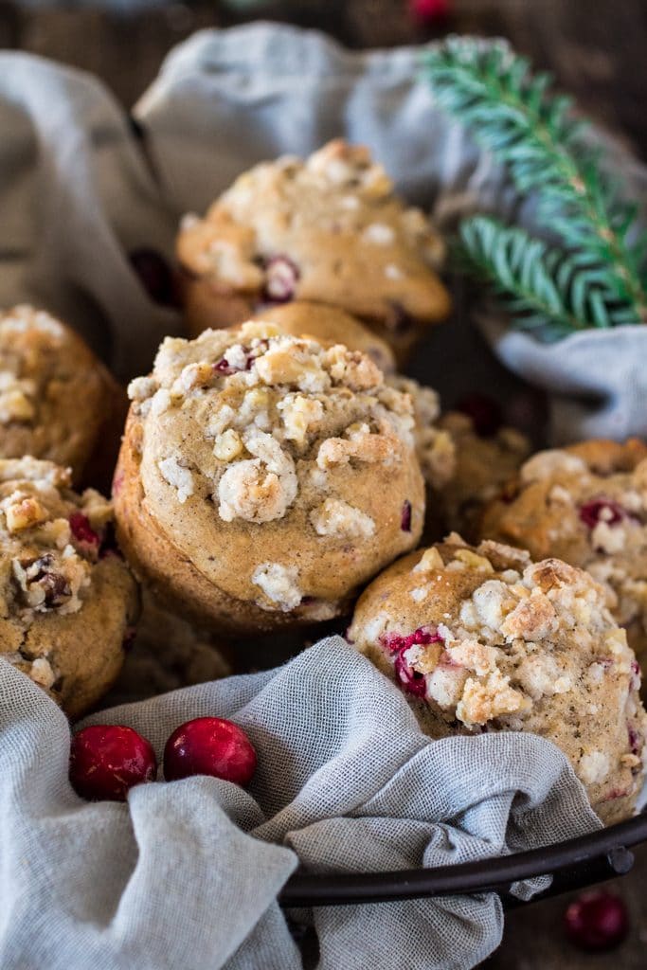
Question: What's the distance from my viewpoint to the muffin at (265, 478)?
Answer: About 309 millimeters from the camera.

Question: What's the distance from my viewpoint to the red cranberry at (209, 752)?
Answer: About 306 millimeters from the camera.

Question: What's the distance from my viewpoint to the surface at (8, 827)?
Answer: About 283 millimeters from the camera.

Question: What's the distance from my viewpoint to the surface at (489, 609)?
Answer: About 315 millimeters from the camera.

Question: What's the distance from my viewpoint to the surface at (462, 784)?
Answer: About 294 millimeters from the camera.

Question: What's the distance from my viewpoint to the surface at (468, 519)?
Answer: About 381 millimeters from the camera.

